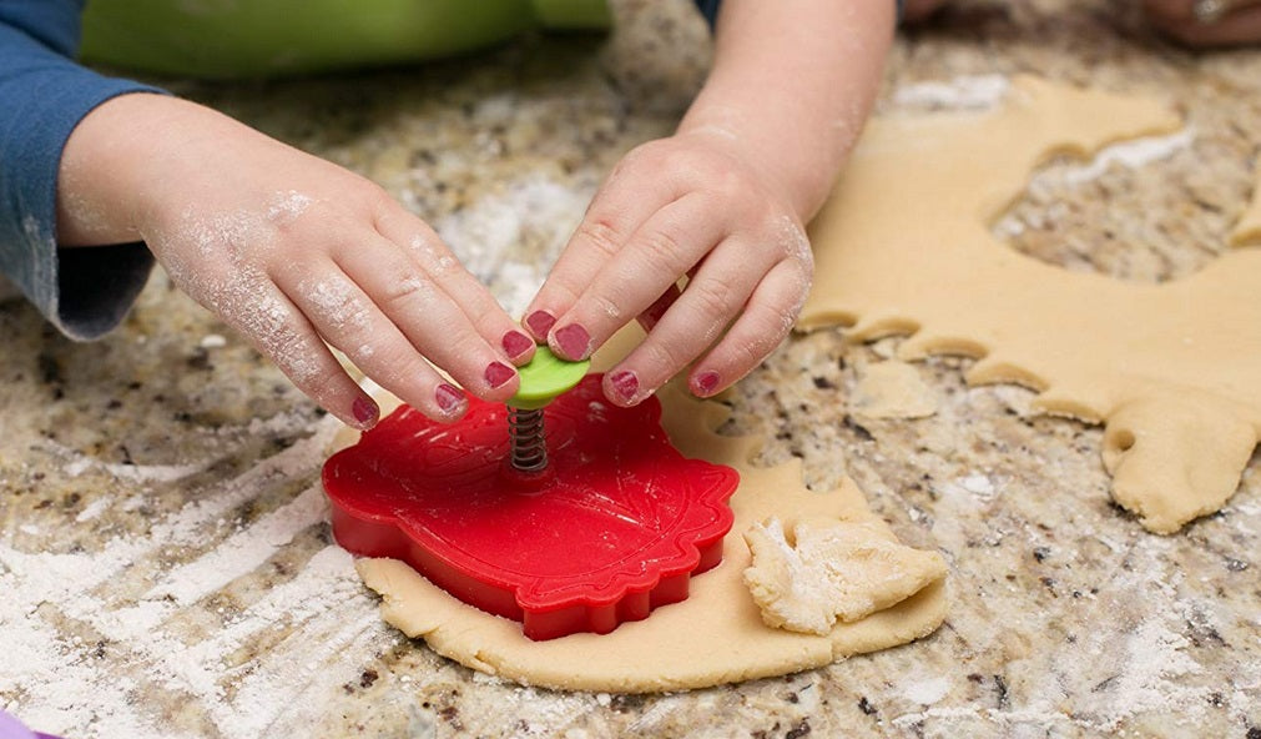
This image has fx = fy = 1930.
For the spot at (x=909, y=79) and the red cookie cutter, which is farther from the camera?
spot at (x=909, y=79)
what depth is the spot at (x=54, y=432) at
Answer in millimetres. Just the number.
494
Say how far the spot at (x=165, y=468) is from the red cookie cutter @ (x=543, y=518). Answer in millimetres. Just the number.
105
If I'm looking through this camera, how far away is the spot at (x=165, y=468) (millimetres)? Just the number.
482
More than 330 mm between the camera and the spot at (x=651, y=267)?
yes
